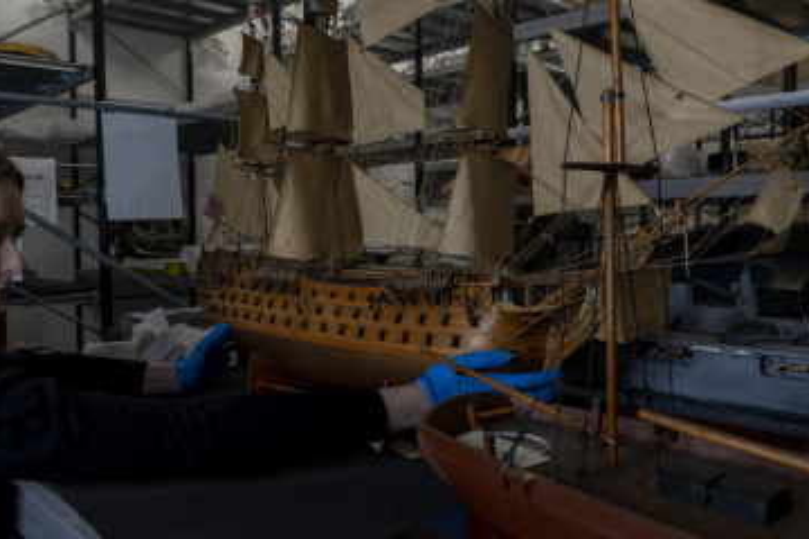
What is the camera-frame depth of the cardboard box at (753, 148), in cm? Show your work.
Opposite edges: (735, 145), (775, 142)
Actual span across the view ≈ 21.0 cm
Span in pixels = √((775 − 735)² + (145 − 142)²) = 40 px
Focal length ≈ 660 px
Distance = focal length × actual span / span in pixels = 660 × 21.0 / 40 = 346.5 cm
